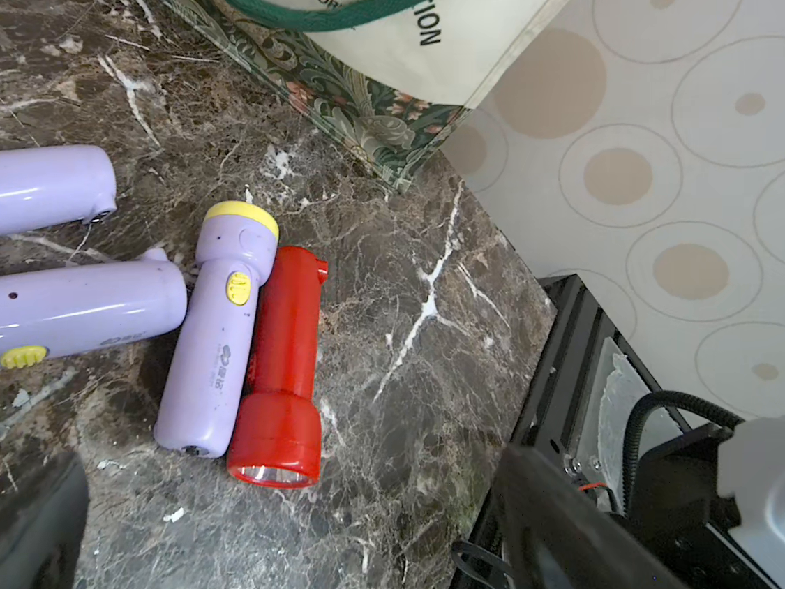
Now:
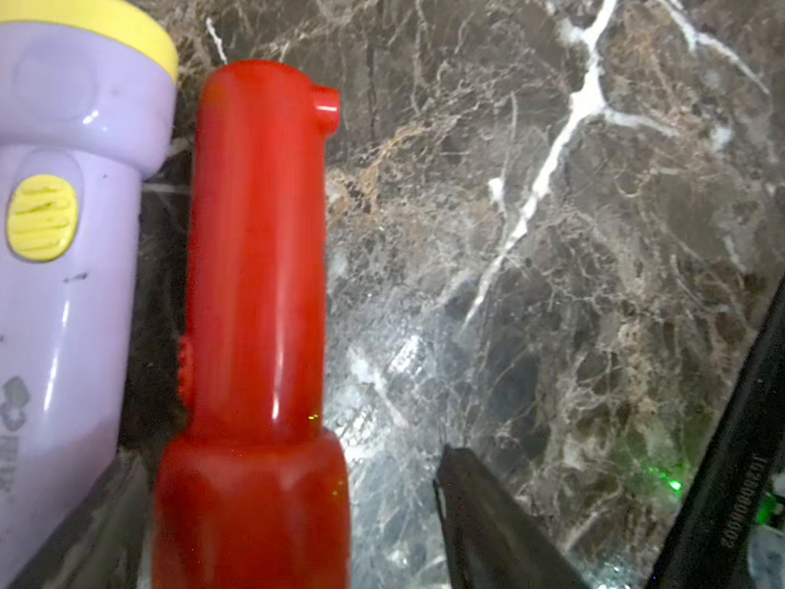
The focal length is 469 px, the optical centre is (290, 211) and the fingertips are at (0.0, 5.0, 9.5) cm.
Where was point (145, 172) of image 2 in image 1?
[261, 282]
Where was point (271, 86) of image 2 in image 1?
[301, 257]
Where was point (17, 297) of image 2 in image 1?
[229, 315]
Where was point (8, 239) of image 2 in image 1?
[227, 293]
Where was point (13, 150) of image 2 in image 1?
[231, 261]
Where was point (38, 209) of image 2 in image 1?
[239, 284]
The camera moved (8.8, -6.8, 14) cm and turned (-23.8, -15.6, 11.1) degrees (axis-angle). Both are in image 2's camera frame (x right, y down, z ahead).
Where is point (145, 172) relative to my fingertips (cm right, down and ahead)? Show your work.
Same point in image 1: (261, 282)
Lens distortion: small
Without the rotation = (261, 282) rotated by (23.8, 15.6, -11.1) degrees = (387, 74)
Disparity in x = 387 - 145 = 242 px
Pixels from centre = 387 - 290 = 97 px
Depth = (focal length * move right - pixels from centre * move ahead) / disparity = (469 * 8.8 - 97 * 14) / 242 = (4127.2 - 1358) / 242 = 2769.2 / 242 = 11.4 cm
Right of the camera = (x - centre x) * depth / focal length = (145 - 290) * 11.4 / 469 = -3.5 cm
Down from the camera = (y - centre y) * depth / focal length = (172 - 211) * 11.4 / 469 = -0.9 cm
From the fingertips = (right, down, depth) - fingertips = (-3.5, -0.9, 11.4) - (0.0, 5.0, 9.5) = (-3.5, -5.9, 1.9) cm
Between the fingers? no
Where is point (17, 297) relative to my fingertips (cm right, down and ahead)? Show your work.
Same point in image 1: (229, 315)
Lens distortion: small
Without the rotation = (229, 315) rotated by (23.8, 15.6, -11.1) degrees = (361, 114)
Disparity in x = 361 - 17 = 344 px
Pixels from centre = 361 - 290 = 71 px
Depth = (focal length * move right - pixels from centre * move ahead) / disparity = (469 * 8.8 - 71 * 14) / 344 = (4127.2 - 994) / 344 = 3133.2 / 344 = 9.1 cm
Right of the camera = (x - centre x) * depth / focal length = (17 - 290) * 9.1 / 469 = -5.3 cm
Down from the camera = (y - centre y) * depth / focal length = (297 - 211) * 9.1 / 469 = 1.7 cm
From the fingertips = (right, down, depth) - fingertips = (-5.3, 1.7, 9.1) - (0.0, 5.0, 9.5) = (-5.3, -3.3, -0.4) cm
Between the fingers? no
